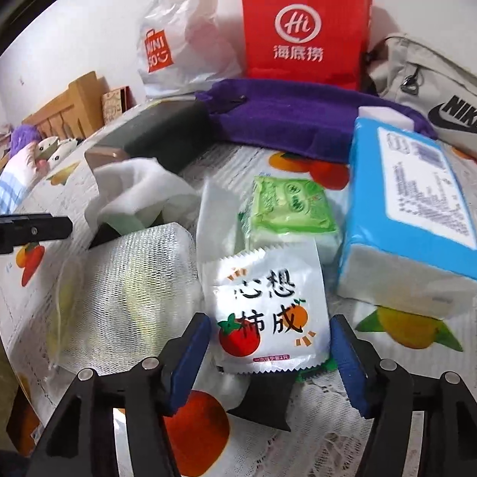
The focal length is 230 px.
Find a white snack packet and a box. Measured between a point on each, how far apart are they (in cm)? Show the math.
White snack packet: at (265, 298), depth: about 10.4 cm
Box: at (411, 251), depth: about 9.5 cm
Gap in the image plane: about 7.1 cm
Depth gap = 10.4 - 9.5 = 0.9 cm
Distance = sqrt(gap in the image plane^2 + depth gap^2) = sqrt(7.1^2 + 0.9^2) = 7.2 cm
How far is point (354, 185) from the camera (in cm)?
12.3
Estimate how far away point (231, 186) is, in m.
0.206
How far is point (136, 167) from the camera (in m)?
0.137
